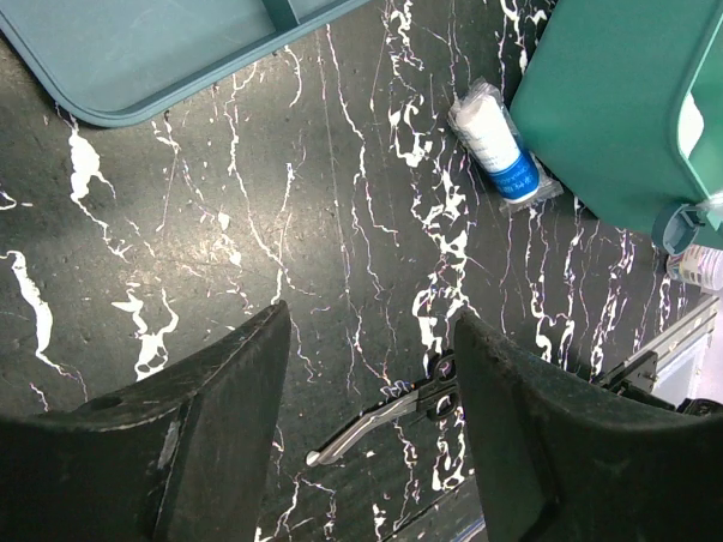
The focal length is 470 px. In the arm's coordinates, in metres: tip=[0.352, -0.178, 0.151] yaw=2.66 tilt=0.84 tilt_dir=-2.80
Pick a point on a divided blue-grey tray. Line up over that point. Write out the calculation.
Divided blue-grey tray: pixel (121, 43)
Spot straight below the gripper: (223, 235)
Offset right in the image ≈ -0.037 m
Offset up in the image ≈ 0.091 m
Image right, in the arm's axes = (cos(yaw), sin(yaw)) = (cos(2.66), sin(2.66)) = (-0.886, 0.463)
Image up, in the arm's axes = (-sin(yaw), cos(yaw)) = (-0.463, -0.886)
Move = offset right * image right + offset up * image up = -0.037 * (-0.886, 0.463) + 0.091 * (-0.463, -0.886) = (-0.009, -0.098) m
New position = tip + move = (0.352, -0.178) + (-0.009, -0.098) = (0.343, -0.276) m
Distance to move = sqrt((-0.009)^2 + (-0.098)^2) = 0.098 m
Already lined up (within 0.02 m)? 0.098 >= 0.02, so no
